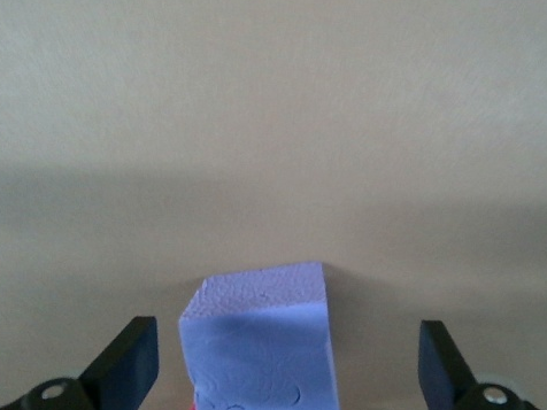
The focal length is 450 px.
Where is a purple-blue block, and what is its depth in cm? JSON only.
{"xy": [256, 341], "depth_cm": 16.7}
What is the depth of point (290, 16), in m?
0.217
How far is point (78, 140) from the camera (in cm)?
21.8
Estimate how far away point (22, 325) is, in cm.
22.3
